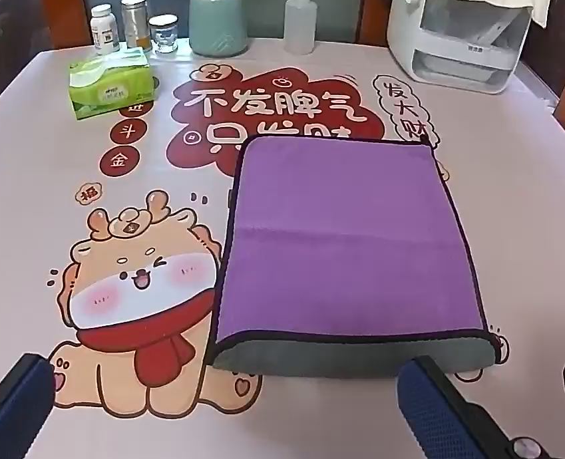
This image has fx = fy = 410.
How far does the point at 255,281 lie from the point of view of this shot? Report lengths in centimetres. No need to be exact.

41 centimetres

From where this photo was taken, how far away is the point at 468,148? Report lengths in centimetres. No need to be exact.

61 centimetres

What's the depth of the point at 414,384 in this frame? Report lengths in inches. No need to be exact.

4 inches

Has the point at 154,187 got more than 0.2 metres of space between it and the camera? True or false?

true

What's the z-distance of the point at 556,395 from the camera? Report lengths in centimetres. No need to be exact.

36 centimetres

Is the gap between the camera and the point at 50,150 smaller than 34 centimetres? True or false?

false

